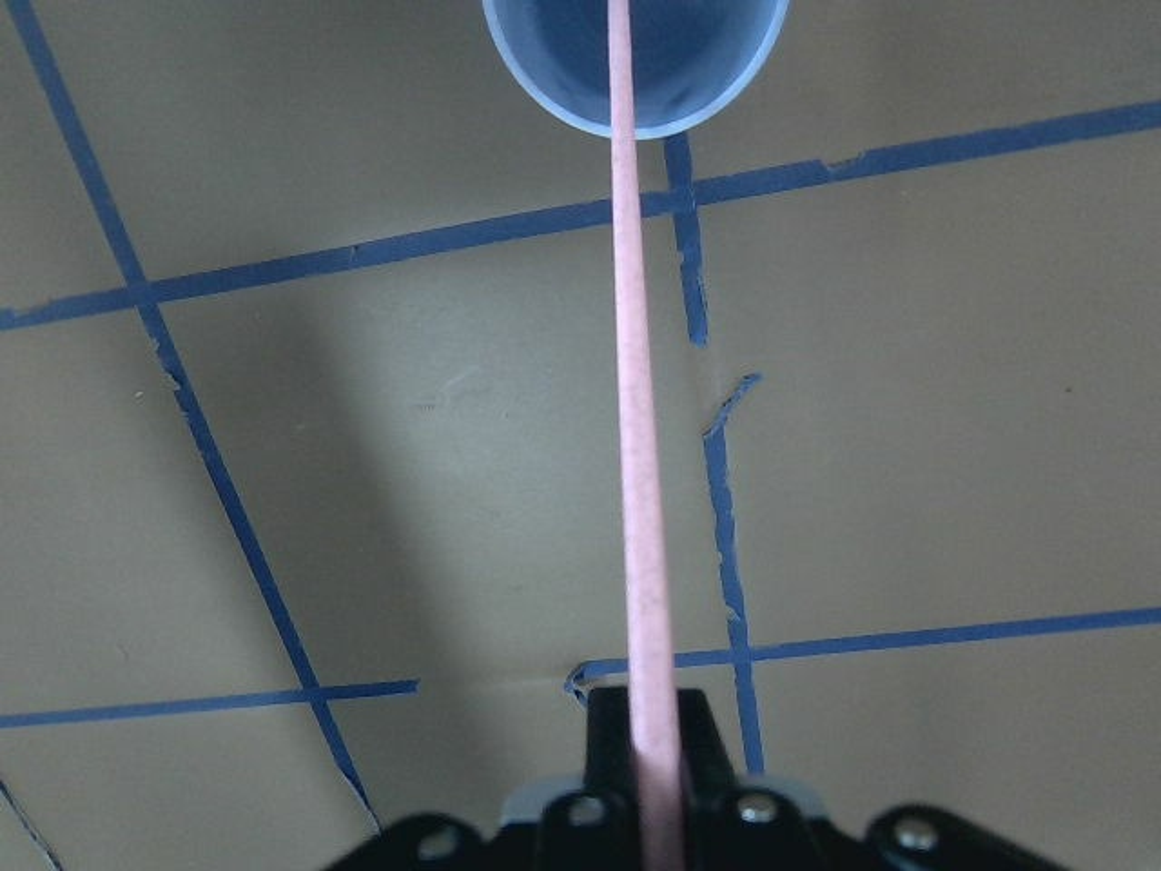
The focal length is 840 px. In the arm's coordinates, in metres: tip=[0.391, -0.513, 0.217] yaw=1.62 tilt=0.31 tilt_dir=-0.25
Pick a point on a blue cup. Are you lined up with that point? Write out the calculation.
Blue cup: pixel (534, 31)
Where the gripper would land: (657, 361)
Error right in the picture ≈ -0.038 m
Error up in the picture ≈ 0.129 m
Picture right, in the arm's axes = (cos(yaw), sin(yaw)) = (cos(1.62), sin(1.62)) = (-0.049, 0.999)
Picture up, in the arm's axes = (-sin(yaw), cos(yaw)) = (-0.999, -0.049)
Move = error right × picture right + error up × picture up = -0.038 × (-0.049, 0.999) + 0.129 × (-0.999, -0.049) = (-0.127, -0.044) m
New position = tip + move = (0.391, -0.513) + (-0.127, -0.044) = (0.264, -0.557) m
Length of the move = √((-0.127)² + (-0.044)²) = 0.134 m
Lined up (within 0.02 m)? 0.134 ≥ 0.02, so no
